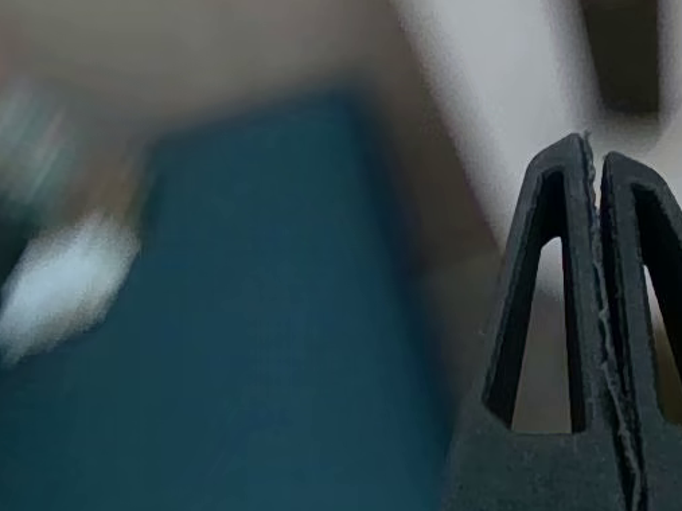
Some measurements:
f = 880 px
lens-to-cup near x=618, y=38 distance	0.5 meters
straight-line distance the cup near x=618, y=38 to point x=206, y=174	1.0 meters
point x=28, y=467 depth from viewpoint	1.0 meters
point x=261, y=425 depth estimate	0.9 meters
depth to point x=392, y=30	1.6 meters
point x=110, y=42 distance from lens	1.5 meters
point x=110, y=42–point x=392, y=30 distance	0.5 meters
